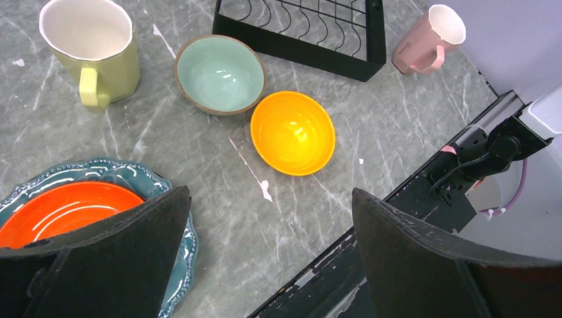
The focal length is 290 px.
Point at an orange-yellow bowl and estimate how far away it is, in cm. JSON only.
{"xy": [291, 126], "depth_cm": 43.4}
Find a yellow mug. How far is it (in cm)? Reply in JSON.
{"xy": [85, 26], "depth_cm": 30.8}
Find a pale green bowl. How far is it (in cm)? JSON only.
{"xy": [219, 66], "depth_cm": 41.1}
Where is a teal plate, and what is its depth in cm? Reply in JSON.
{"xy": [129, 175], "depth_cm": 32.8}
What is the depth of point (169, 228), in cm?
12.6
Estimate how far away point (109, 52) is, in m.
0.335
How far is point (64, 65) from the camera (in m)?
0.300
